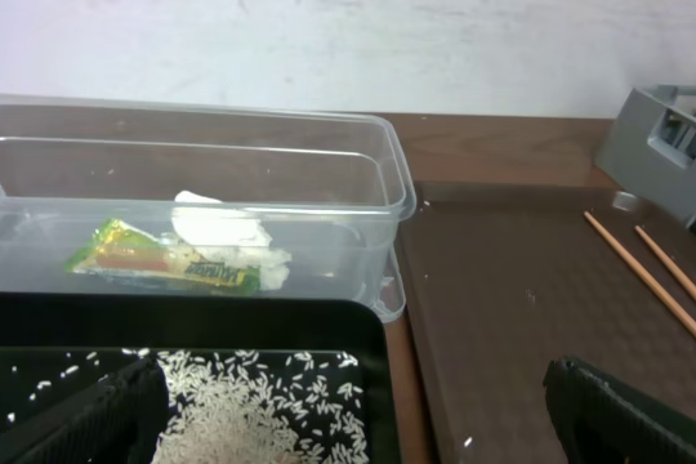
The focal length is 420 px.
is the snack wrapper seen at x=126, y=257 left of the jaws yep
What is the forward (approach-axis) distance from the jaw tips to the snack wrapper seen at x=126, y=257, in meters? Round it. roughly 0.15 meters
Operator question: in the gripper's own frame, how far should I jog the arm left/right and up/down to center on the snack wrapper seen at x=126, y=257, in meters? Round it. 0.14 meters to the left, then 0.05 meters down
